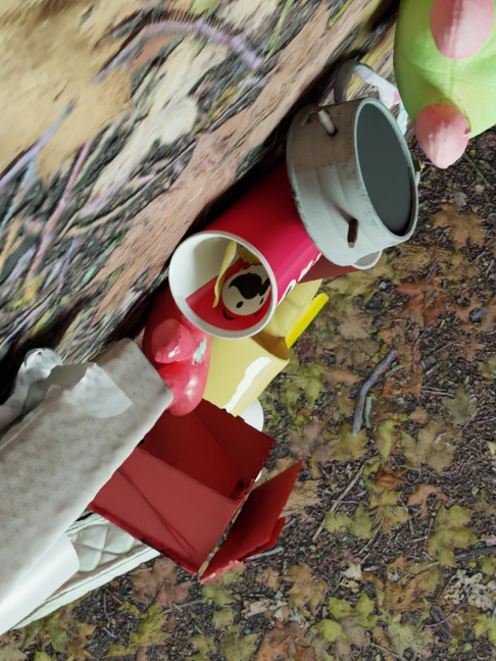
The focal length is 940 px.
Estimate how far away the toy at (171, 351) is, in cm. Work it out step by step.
Endpoints: (157, 297), (200, 402)
Real span ≈ 7.6 cm
Span in pixels = √((200 - 157)² + (402 - 297)²) = 113 px
Depth = focal length × real span / span in pixels = 940 × 7.6 / 113 = 63.2 cm
